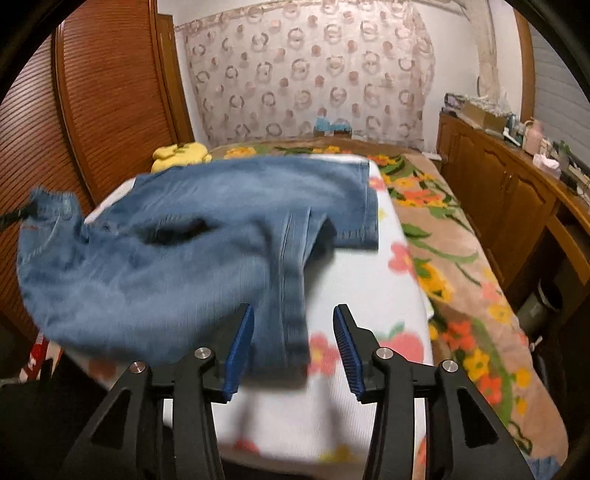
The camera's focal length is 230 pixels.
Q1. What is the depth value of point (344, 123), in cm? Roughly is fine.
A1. 173 centimeters.

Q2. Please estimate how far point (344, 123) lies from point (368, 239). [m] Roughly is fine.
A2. 1.91 meters.

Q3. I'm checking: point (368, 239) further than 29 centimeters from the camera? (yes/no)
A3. No.

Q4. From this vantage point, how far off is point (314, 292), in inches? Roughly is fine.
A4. 7 inches.

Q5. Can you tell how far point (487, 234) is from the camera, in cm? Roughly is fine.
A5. 102 centimeters.

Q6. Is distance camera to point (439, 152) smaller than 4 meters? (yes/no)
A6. Yes.

